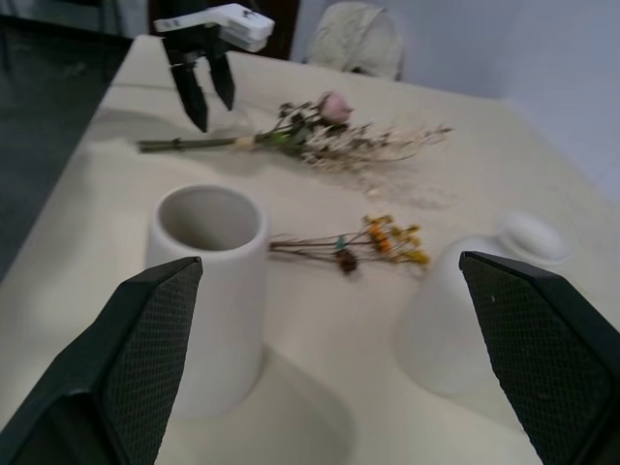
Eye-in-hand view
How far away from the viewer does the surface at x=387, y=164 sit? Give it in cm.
Roughly 53.4 cm.
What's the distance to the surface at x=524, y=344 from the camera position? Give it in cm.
Roughly 7.6 cm.
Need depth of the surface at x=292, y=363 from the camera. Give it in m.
0.286 m from the camera.
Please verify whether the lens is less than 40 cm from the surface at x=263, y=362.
yes
